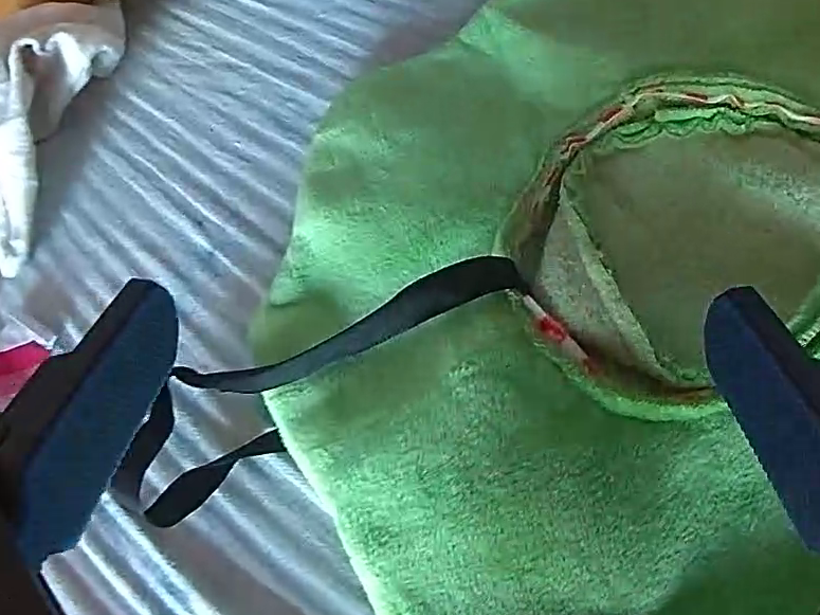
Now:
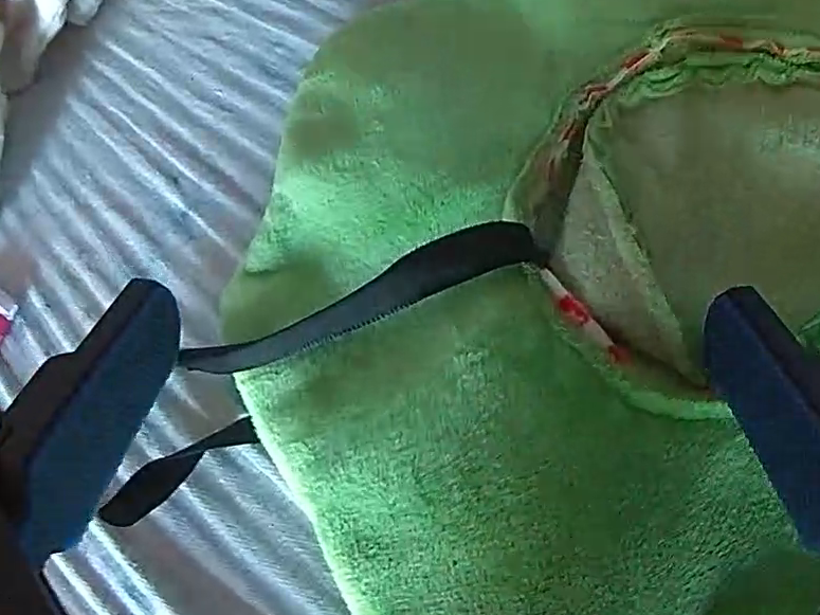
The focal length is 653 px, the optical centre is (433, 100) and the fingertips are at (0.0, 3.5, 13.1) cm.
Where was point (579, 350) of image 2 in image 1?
[557, 363]
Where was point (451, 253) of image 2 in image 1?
[446, 283]
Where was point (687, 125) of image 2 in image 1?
[654, 171]
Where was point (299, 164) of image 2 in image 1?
[316, 210]
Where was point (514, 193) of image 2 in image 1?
[503, 232]
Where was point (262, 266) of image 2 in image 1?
[285, 299]
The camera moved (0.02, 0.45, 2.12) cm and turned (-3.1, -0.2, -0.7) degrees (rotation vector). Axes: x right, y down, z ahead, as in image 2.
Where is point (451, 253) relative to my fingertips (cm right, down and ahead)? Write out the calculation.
Match in image 1: (446, 283)
Lens distortion: small
Corrected for the turn = (446, 283) rotated by (3.1, 0.2, 0.7) degrees = (446, 246)
Shift in y = 246 - 253 = -7 px, too small to triangulate
Depth: about 11.4 cm
Right of the camera = (x - centre x) * depth / focal length = (451 - 433) * 11.4 / 653 = 0.3 cm
Down from the camera = (y - centre y) * depth / focal length = (253 - 100) * 11.4 / 653 = 2.7 cm
From the fingertips = (right, down, depth) - fingertips = (0.3, 2.7, 11.4) - (0.0, 3.5, 13.1) = (0.3, -0.8, -1.7) cm
Between the fingers? maybe
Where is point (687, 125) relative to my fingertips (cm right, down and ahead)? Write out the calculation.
Match in image 1: (654, 171)
Lens distortion: too large to triangulate
Depth: about 13.2 cm
Right of the camera: about 5.4 cm
Down from the camera: about 0.5 cm
From the fingertips = (right, down, depth) - fingertips = (5.4, 0.5, 13.2) - (0.0, 3.5, 13.1) = (5.4, -3.0, 0.1) cm
Between the fingers? no
